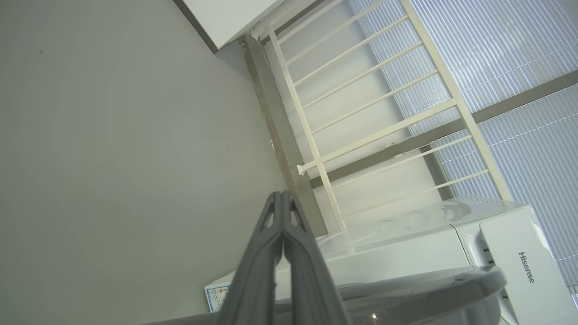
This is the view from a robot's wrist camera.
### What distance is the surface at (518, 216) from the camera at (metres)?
Close to 0.365 metres.

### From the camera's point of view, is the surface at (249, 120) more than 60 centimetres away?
Yes.

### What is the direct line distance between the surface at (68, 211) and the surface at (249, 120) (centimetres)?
Roughly 84.8 centimetres.

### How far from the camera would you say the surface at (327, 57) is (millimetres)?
1205 millimetres, roughly.

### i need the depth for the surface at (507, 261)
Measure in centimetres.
Around 35.4 centimetres.

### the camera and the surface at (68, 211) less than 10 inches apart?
No.

